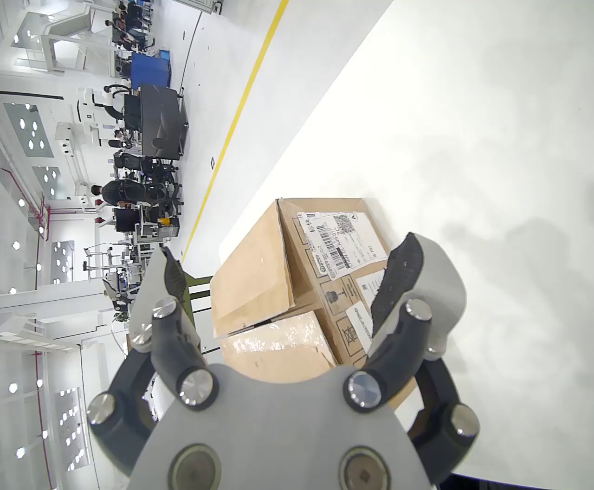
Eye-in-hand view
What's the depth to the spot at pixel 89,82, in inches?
159.6 inches.

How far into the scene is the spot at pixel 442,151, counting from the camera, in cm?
24.6 centimeters.

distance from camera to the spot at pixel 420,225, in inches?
11.0 inches.

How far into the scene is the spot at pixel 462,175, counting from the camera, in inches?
9.2 inches.

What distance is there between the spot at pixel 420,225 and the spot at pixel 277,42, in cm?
185.4 centimeters.

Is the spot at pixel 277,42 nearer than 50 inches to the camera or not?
No.

